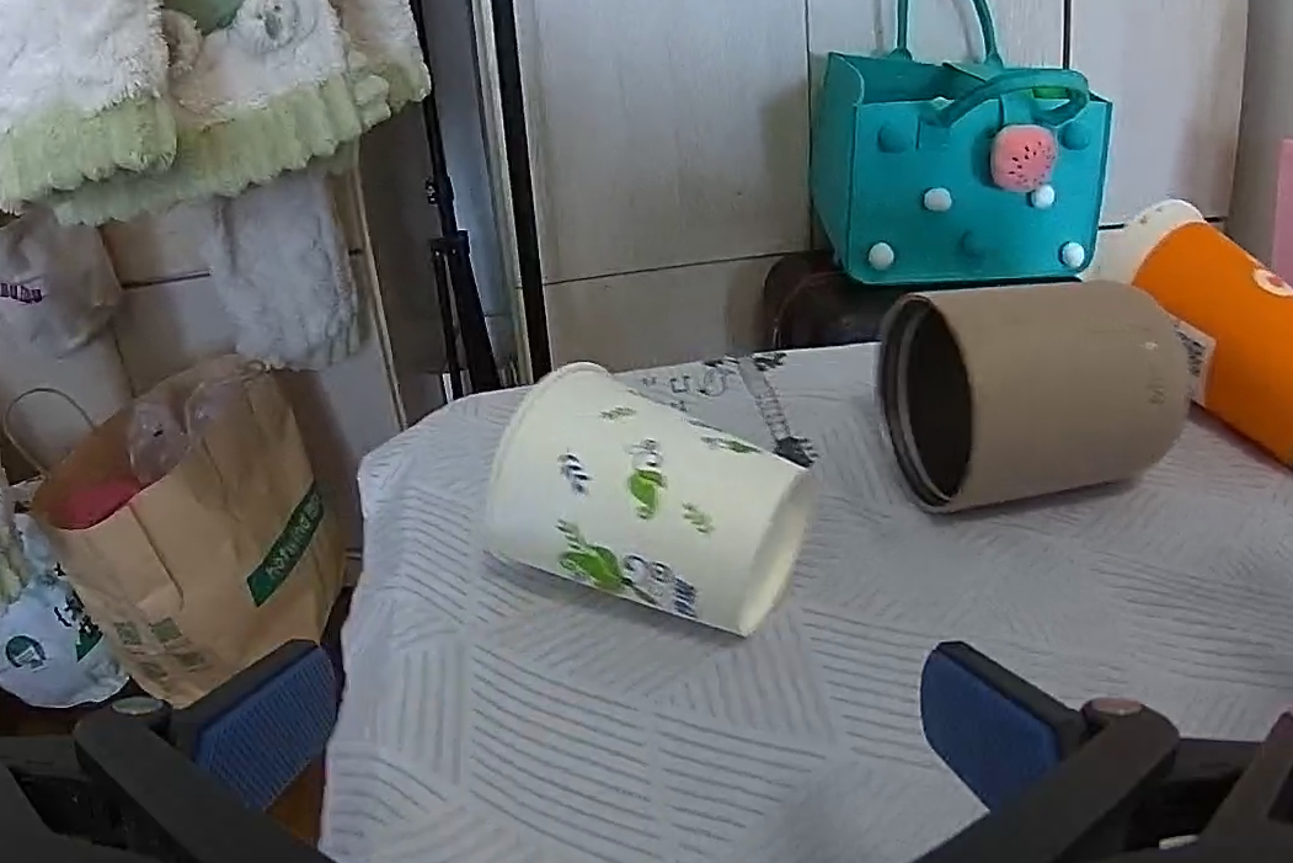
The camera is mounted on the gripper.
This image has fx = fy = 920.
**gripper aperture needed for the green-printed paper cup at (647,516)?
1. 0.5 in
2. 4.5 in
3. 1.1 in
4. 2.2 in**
4

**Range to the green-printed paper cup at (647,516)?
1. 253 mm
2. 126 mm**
1

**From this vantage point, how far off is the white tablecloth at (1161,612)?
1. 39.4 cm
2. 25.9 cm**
2

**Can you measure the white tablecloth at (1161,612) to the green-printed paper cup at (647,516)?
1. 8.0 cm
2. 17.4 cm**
2

